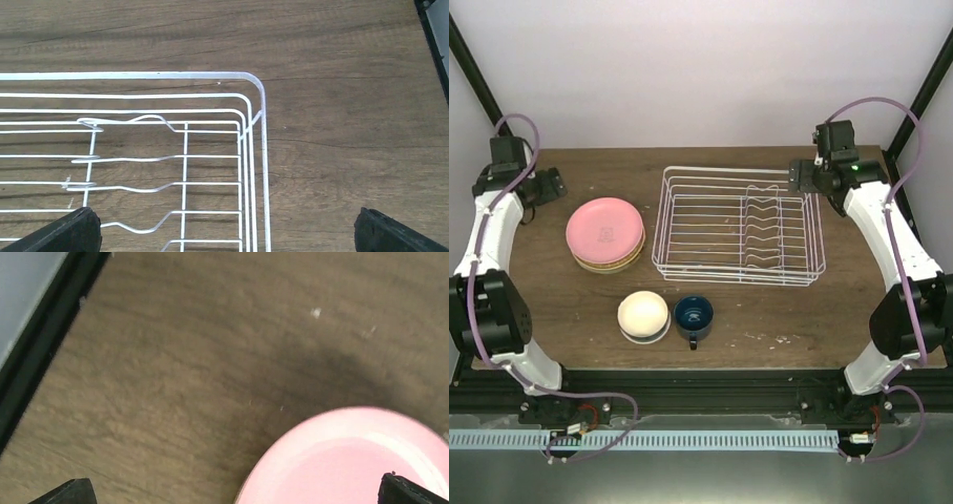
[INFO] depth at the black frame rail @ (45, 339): 30.8 centimetres
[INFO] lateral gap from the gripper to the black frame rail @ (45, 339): left: 18.7 centimetres
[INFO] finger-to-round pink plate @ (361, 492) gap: 19.1 centimetres
